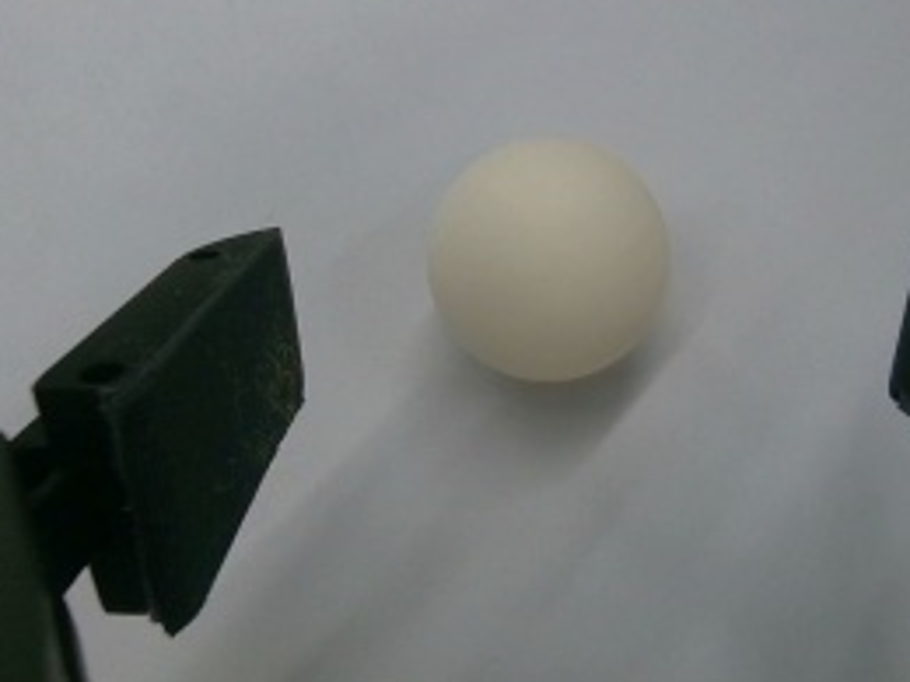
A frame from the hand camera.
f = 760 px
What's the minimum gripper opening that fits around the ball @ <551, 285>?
3.8 cm
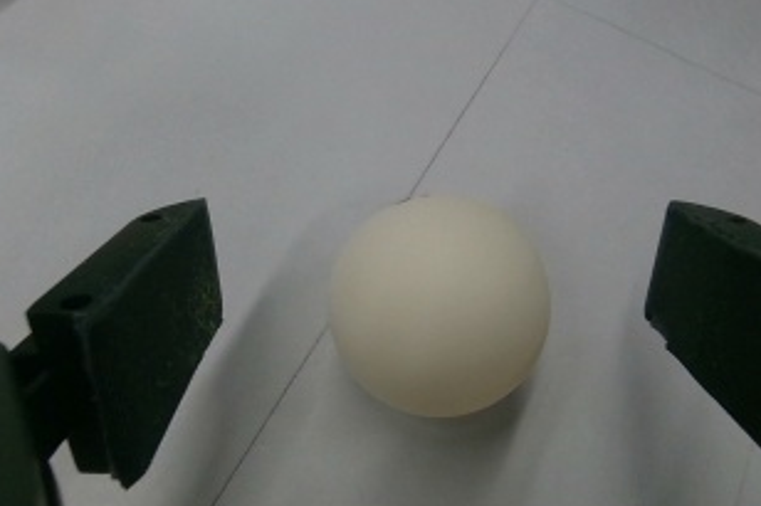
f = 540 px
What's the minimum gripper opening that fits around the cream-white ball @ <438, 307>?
3.7 cm
